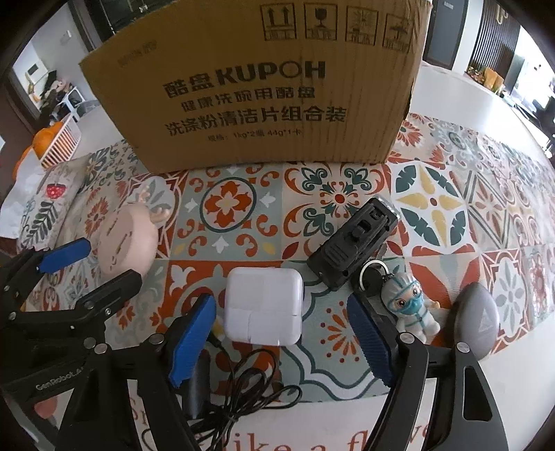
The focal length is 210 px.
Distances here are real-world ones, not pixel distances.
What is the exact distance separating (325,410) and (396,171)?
0.204m

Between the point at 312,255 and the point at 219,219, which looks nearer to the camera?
the point at 312,255

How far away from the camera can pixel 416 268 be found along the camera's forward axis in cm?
13.7

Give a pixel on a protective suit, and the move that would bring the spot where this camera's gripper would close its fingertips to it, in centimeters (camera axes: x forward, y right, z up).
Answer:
(411, 311), offset (-2.4, 7.7, -0.7)

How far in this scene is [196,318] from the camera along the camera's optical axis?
0.288 feet

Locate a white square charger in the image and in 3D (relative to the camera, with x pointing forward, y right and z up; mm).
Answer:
(264, 305), at (111, -9, -36)

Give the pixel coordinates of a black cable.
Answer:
[243, 396]

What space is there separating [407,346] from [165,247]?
18.0 centimetres

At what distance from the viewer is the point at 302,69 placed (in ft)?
0.309

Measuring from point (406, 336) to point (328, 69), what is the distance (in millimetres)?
140

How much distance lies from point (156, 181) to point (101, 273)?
0.380 feet

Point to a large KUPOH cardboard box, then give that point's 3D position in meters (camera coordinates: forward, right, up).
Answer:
(264, 87), at (0.107, -0.010, 0.093)

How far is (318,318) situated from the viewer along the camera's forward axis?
5.20 inches

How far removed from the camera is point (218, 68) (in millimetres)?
92

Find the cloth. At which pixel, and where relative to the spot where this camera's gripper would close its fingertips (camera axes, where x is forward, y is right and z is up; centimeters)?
[434,208], offset (2.4, 13.5, 6.3)

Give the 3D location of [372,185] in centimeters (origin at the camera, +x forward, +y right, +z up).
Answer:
(16.6, 7.8, 4.6)

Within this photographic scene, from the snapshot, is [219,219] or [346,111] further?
[219,219]

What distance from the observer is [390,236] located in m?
0.149

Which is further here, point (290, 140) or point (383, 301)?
point (290, 140)

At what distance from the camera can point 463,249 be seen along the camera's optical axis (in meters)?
0.136

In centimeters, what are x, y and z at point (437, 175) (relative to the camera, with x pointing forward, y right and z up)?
(16.6, 15.8, 6.4)

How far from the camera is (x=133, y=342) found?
0.437 ft
